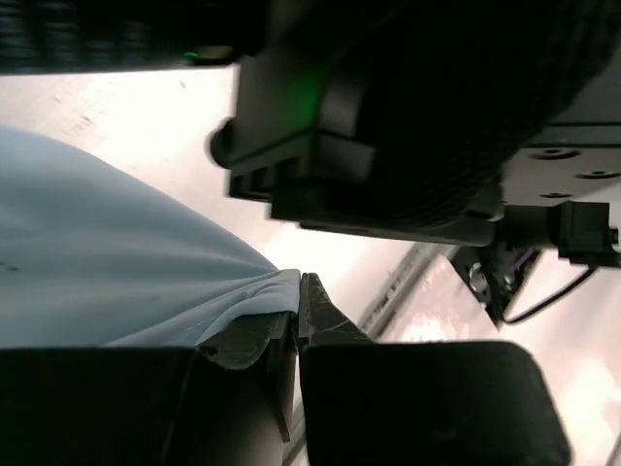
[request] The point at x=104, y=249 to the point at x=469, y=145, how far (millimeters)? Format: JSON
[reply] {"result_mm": 230}
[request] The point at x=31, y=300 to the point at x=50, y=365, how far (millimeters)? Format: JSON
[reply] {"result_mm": 235}
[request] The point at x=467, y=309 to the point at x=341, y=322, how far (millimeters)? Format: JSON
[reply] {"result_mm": 362}
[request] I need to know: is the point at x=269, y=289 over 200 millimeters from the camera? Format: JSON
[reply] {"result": false}
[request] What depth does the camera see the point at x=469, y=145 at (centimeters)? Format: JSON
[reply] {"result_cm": 5.7}
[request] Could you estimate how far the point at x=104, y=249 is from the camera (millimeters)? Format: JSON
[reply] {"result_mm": 229}
